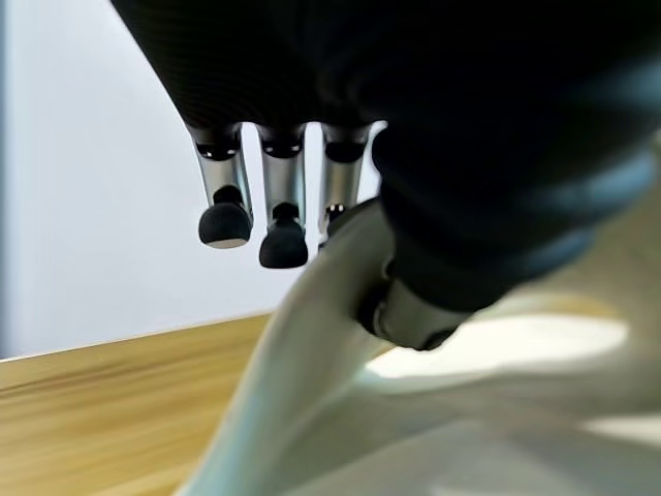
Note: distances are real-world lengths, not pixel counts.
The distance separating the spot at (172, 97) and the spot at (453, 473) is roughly 11.8 cm.
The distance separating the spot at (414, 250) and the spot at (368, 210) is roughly 2.5 cm.
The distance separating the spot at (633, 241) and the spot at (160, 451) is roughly 16.0 cm.
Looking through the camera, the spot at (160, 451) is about 8.8 cm away.
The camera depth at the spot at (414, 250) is 6.1 cm.
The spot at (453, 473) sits 9.3 cm from the camera.
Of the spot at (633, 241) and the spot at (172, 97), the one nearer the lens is the spot at (172, 97).
